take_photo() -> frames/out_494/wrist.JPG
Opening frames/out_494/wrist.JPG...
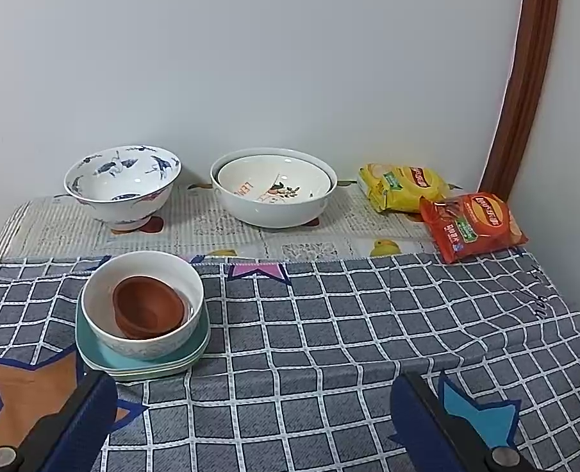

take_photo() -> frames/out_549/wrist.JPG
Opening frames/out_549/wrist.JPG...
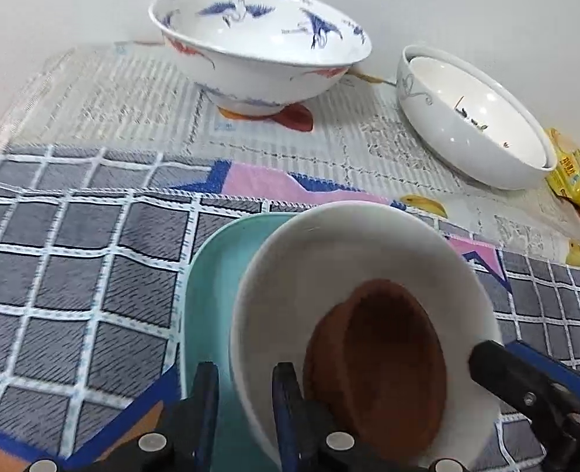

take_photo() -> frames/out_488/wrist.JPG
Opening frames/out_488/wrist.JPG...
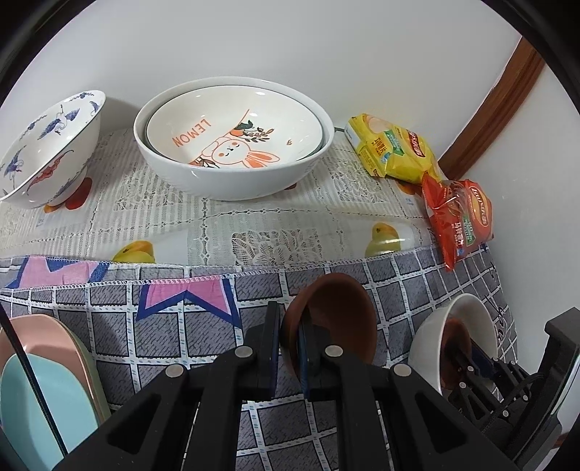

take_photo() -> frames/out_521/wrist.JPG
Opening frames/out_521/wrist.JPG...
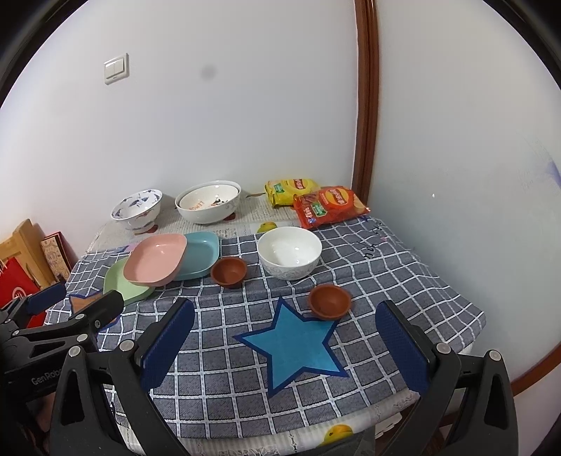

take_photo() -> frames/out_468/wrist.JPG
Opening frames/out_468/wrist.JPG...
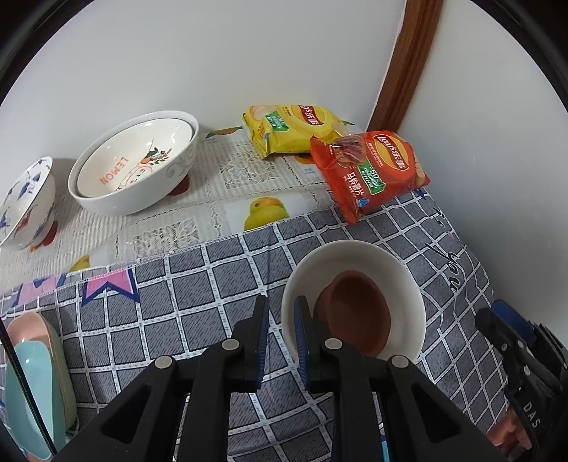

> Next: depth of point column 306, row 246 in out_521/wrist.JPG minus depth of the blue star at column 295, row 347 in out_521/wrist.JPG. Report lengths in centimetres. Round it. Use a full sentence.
The depth of point column 306, row 246 in out_521/wrist.JPG minus the depth of the blue star at column 295, row 347 in out_521/wrist.JPG comes out to 14 centimetres.
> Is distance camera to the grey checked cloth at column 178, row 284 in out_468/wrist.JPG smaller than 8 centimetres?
no
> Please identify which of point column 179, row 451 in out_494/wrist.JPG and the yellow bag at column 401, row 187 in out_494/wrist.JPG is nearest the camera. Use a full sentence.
In the depth comparison of point column 179, row 451 in out_494/wrist.JPG and the yellow bag at column 401, row 187 in out_494/wrist.JPG, the closer one is point column 179, row 451 in out_494/wrist.JPG.
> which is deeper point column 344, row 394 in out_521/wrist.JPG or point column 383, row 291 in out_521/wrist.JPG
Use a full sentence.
Between point column 383, row 291 in out_521/wrist.JPG and point column 344, row 394 in out_521/wrist.JPG, the one that lies farther from the camera is point column 383, row 291 in out_521/wrist.JPG.
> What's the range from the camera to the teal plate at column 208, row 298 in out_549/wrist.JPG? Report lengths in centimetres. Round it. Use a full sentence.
From the lens, the teal plate at column 208, row 298 in out_549/wrist.JPG is about 15 centimetres away.
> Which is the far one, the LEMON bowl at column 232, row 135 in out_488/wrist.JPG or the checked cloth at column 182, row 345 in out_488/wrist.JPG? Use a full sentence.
Comparing how far the LEMON bowl at column 232, row 135 in out_488/wrist.JPG and the checked cloth at column 182, row 345 in out_488/wrist.JPG are from the camera, the farther is the LEMON bowl.
